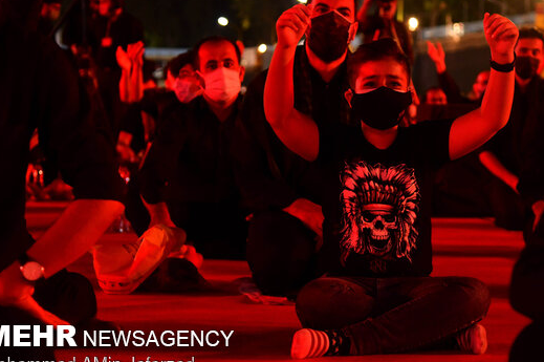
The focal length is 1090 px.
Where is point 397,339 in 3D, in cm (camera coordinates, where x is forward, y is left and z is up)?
(391, -45, -57)

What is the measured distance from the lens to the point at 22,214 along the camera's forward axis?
104 inches

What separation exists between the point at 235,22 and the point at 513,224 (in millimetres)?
70324

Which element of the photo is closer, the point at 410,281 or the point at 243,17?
the point at 410,281

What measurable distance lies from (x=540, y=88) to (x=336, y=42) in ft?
10.3

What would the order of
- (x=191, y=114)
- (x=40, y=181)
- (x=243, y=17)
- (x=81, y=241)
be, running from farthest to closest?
(x=243, y=17)
(x=40, y=181)
(x=191, y=114)
(x=81, y=241)

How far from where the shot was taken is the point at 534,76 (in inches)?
312

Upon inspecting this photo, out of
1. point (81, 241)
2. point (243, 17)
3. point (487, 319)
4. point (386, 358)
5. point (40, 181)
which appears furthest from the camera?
point (243, 17)

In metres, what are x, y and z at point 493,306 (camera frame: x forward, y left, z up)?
(5.06, -1.03, -0.59)

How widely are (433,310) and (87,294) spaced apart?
123 centimetres

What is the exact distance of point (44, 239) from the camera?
2.48 m

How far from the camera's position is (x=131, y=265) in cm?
539

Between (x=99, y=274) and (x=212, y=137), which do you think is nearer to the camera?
(x=99, y=274)

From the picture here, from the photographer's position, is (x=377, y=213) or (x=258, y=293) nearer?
(x=377, y=213)

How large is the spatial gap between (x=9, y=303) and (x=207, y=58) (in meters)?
3.88

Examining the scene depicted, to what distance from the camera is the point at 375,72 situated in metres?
4.02

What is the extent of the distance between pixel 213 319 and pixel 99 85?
753 centimetres

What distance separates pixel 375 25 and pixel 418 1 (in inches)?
2613

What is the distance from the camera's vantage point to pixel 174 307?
4986mm

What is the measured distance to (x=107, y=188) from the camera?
254cm

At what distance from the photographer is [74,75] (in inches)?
102

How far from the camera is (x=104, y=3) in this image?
12125 mm

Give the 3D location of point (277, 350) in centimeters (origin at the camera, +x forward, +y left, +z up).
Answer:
(399, -2, -62)
